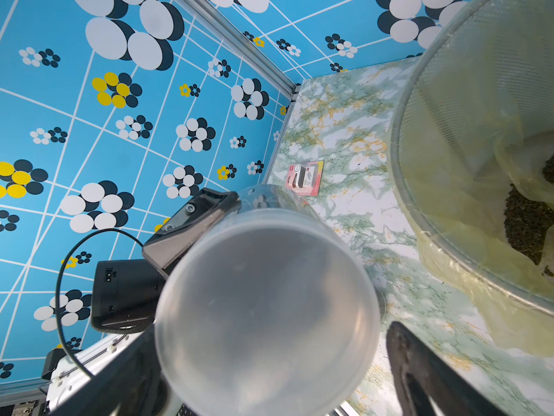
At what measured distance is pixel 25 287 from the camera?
554 millimetres

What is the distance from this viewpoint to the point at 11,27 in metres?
0.44

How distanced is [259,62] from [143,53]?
1.130 ft

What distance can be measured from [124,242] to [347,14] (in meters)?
0.79

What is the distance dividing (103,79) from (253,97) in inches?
17.27

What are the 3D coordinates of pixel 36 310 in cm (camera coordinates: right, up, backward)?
(-62.0, -24.5, -57.8)

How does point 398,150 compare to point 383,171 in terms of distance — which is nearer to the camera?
point 398,150

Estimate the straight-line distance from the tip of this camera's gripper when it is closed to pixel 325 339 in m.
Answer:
0.02

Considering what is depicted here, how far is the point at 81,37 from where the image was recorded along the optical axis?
19.74 inches

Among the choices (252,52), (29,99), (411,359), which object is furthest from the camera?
(252,52)

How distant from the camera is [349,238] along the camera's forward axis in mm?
538

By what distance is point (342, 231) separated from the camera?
55.5 cm

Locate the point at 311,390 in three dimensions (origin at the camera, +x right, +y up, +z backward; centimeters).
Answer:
(1.4, -6.9, -9.6)

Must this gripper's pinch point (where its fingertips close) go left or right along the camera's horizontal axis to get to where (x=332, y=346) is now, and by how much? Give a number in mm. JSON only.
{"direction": "right", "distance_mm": 25}

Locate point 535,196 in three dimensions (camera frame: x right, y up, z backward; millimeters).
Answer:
(353, 14, -330)

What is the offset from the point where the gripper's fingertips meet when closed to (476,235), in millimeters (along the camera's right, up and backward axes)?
(164, 28, -98)

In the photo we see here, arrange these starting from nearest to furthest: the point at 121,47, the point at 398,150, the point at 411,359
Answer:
the point at 411,359, the point at 398,150, the point at 121,47

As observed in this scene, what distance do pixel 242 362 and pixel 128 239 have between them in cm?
71.5

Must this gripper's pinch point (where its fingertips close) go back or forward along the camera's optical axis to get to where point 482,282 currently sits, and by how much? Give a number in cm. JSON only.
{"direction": "forward", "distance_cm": 7.0}

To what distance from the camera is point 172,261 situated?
0.16m

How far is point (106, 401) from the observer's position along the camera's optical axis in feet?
0.23

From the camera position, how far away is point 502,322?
6.74 inches

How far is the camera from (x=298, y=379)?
0.10m

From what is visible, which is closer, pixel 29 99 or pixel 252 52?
pixel 29 99

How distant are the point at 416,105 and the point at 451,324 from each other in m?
0.34

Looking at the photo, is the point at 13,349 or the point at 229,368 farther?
the point at 13,349

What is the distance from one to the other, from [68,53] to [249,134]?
1.670 feet
